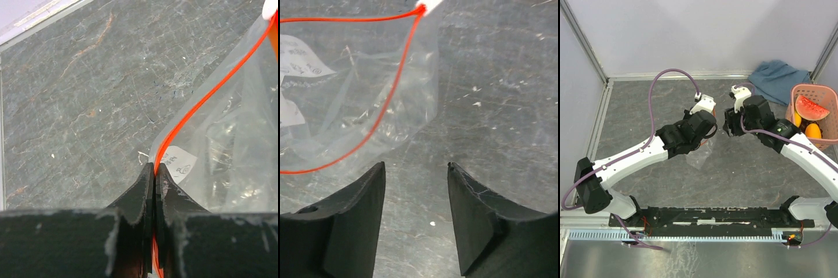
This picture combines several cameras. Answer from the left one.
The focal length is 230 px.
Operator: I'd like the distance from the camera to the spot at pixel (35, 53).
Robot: 57.3cm from the camera.
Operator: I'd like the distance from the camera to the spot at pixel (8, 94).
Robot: 59.1cm from the camera.
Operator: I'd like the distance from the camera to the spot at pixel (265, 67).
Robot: 34.6cm from the camera.
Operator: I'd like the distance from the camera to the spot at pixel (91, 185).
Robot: 43.8cm from the camera.
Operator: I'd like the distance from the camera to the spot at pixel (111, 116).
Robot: 44.5cm from the camera.
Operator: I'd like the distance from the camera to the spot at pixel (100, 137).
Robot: 44.8cm from the camera.
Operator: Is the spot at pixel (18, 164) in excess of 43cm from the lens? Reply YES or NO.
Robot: YES
